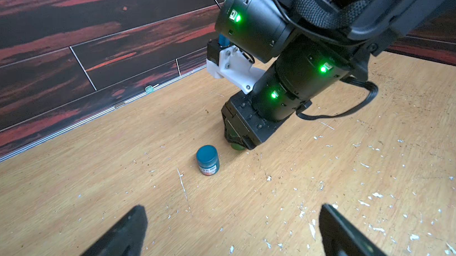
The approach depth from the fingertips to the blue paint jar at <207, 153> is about sixteen centimetres.
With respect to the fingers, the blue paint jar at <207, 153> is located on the left.
